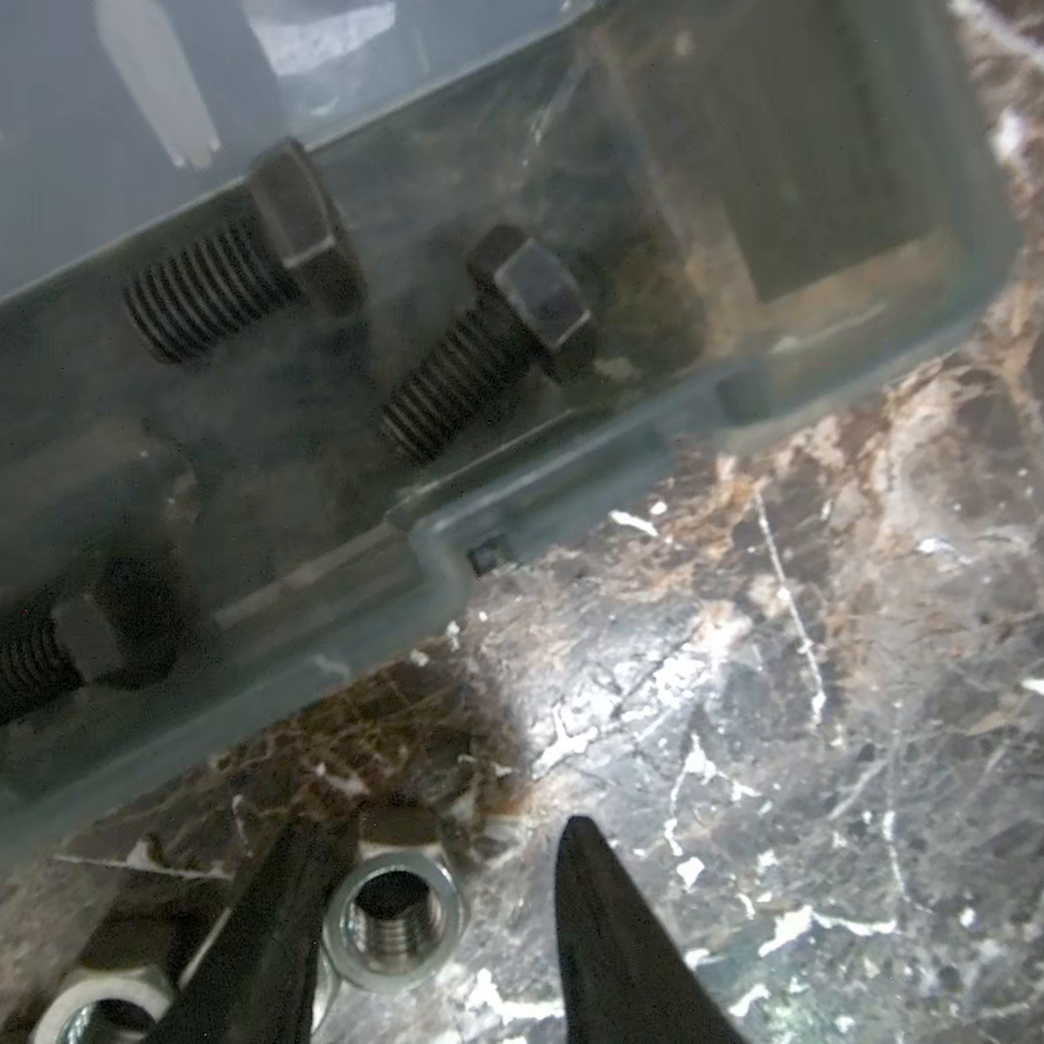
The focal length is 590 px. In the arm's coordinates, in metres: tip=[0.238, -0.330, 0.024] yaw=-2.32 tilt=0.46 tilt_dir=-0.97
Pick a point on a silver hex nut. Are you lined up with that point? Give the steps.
Silver hex nut: pixel (396, 912)
Going straight down, the gripper lands at: (432, 846)
Offset right in the picture ≈ -0.005 m
Offset up in the picture ≈ -0.015 m
Picture right, in the arm's axes = (cos(yaw), sin(yaw)) = (cos(-2.32), sin(-2.32)) = (-0.681, -0.732)
Picture up, in the arm's axes = (-sin(yaw), cos(yaw)) = (0.732, -0.681)
Move = offset right * picture right + offset up * picture up = -0.005 * (-0.681, -0.732) + (-0.015) * (0.732, -0.681) = (-0.008, 0.014) m
New position = tip + move = (0.238, -0.330) + (-0.008, 0.014) = (0.230, -0.316) m
Distance to move = sqrt((-0.008)^2 + 0.014^2) = 0.016 m
Lined up (within 0.02 m)? 0.016 < 0.02, so yes
